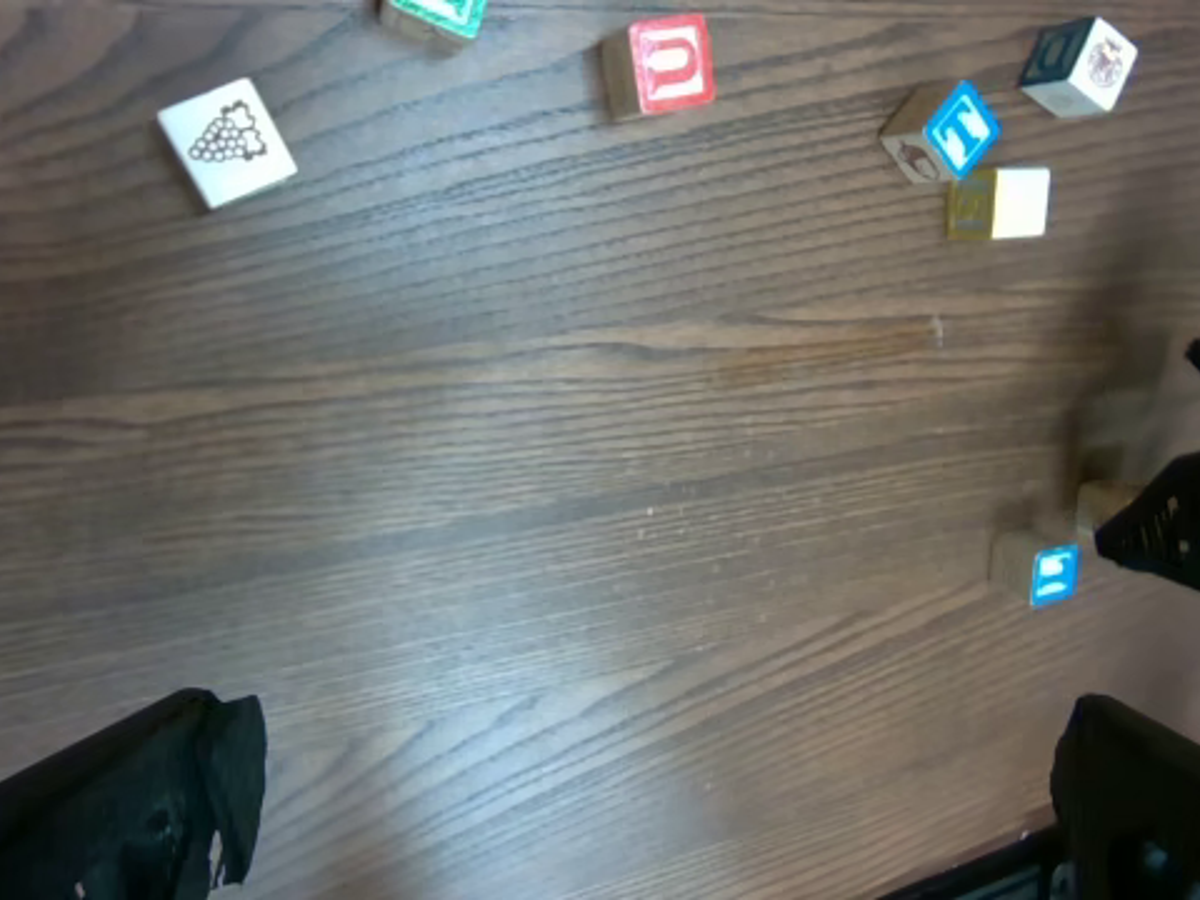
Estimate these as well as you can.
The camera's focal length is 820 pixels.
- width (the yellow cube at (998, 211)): 0.030 m
